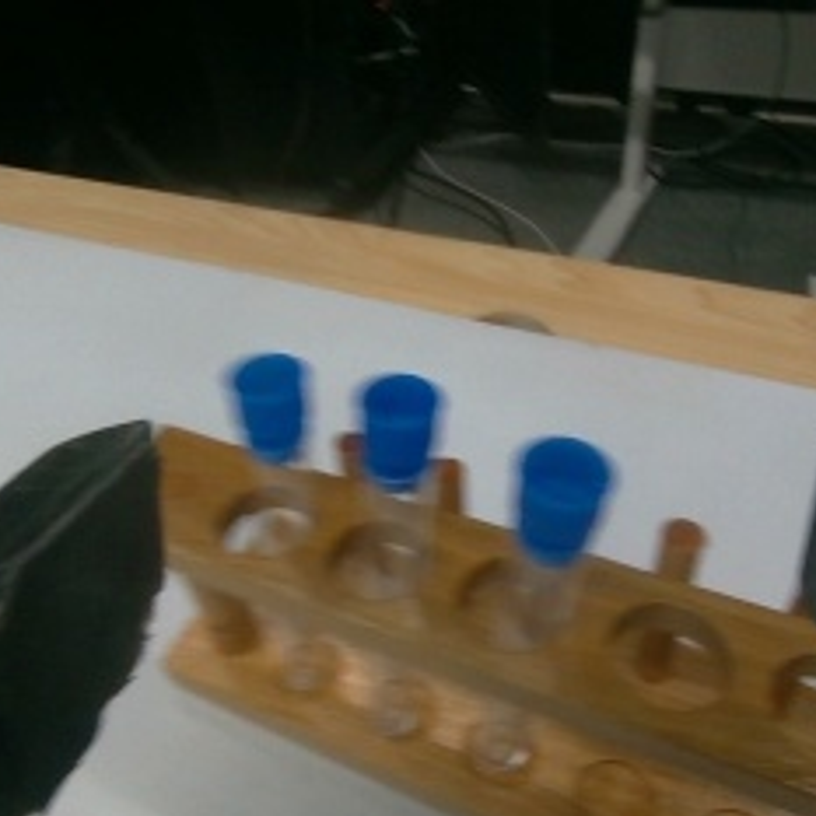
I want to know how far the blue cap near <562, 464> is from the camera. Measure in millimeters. Maybe 127 millimeters.
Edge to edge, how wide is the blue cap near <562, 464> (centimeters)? It's about 1.3 centimeters across.
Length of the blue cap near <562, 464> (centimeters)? I'd guess 2.2 centimeters.
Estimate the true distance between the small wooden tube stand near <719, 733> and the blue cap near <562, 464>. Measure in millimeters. 56 millimeters
